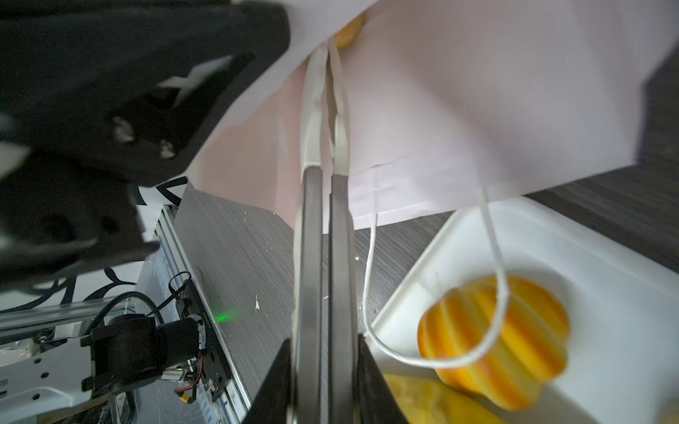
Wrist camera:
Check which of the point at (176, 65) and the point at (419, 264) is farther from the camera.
The point at (419, 264).
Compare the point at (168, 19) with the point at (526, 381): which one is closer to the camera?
The point at (168, 19).
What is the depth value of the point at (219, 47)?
75 millimeters.
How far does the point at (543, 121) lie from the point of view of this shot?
161 millimeters.
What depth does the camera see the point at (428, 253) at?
196 millimeters.
